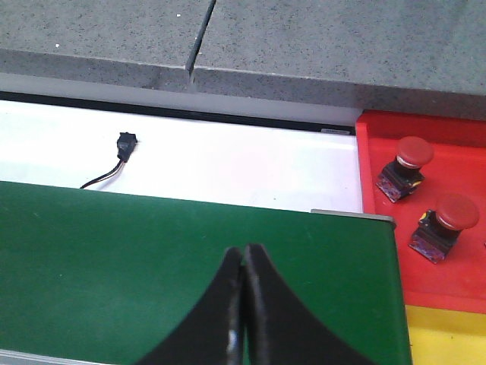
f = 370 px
[request] In a left-to-right mirrored copy of this picture, which half holds the part of the yellow tray seen at (x=446, y=338): left or right?
[reply] left
[request] Which image half, left or right, should the arm drop a lid in so it shares a side with the red button seen at (x=458, y=212)?
[reply] right
